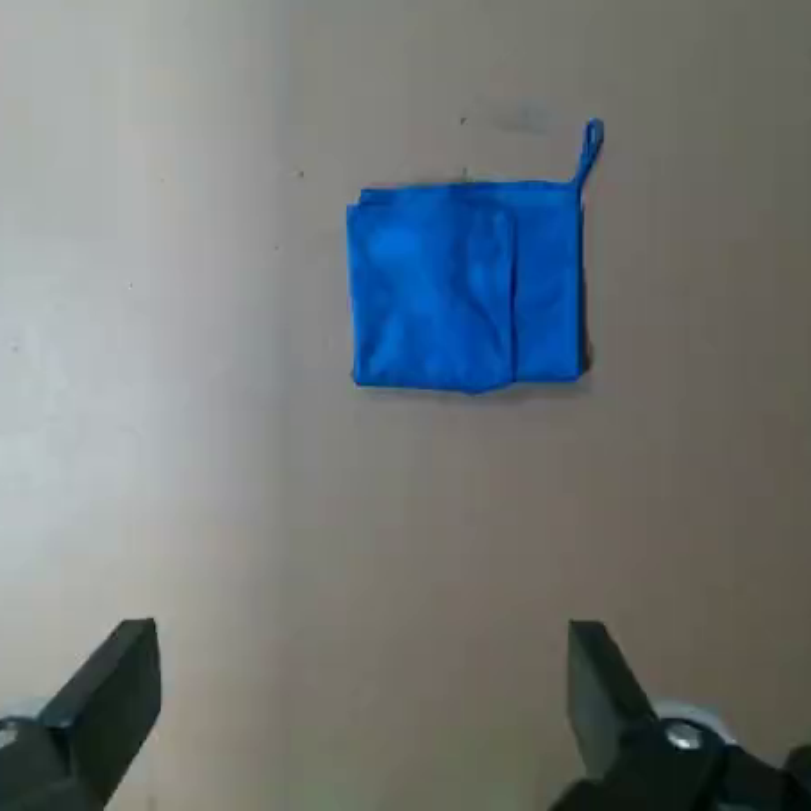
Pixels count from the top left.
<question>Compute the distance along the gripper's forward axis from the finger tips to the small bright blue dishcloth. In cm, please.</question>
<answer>The small bright blue dishcloth lies ahead of the gripper tips, along the gripper axis, by 36.1 cm.</answer>
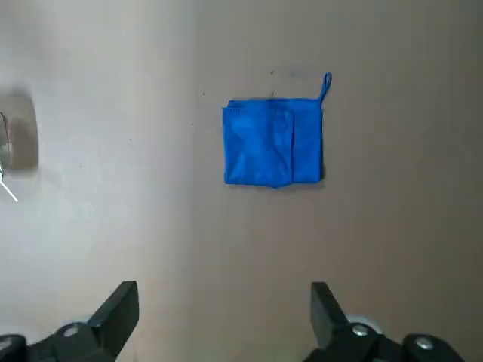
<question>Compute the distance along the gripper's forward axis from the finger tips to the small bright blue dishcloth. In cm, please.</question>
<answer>The small bright blue dishcloth lies ahead of the gripper tips, along the gripper axis, by 36.0 cm.</answer>
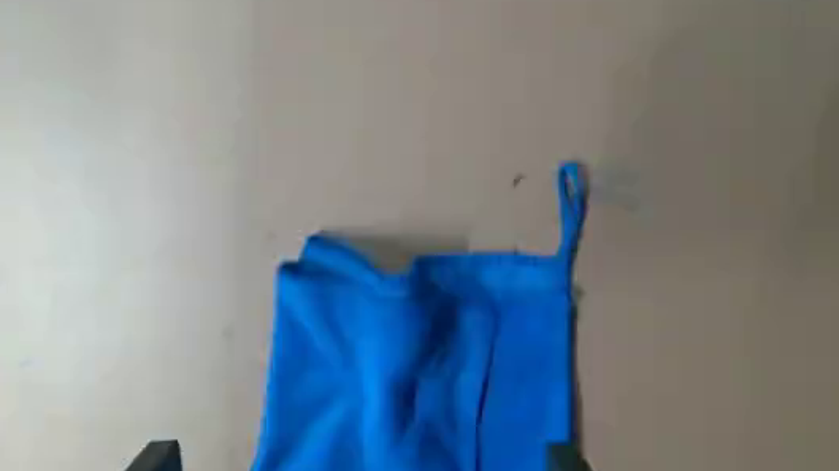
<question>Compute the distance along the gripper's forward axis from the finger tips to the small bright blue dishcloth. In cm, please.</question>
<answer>The small bright blue dishcloth lies ahead of the gripper tips, along the gripper axis, by 13.5 cm.</answer>
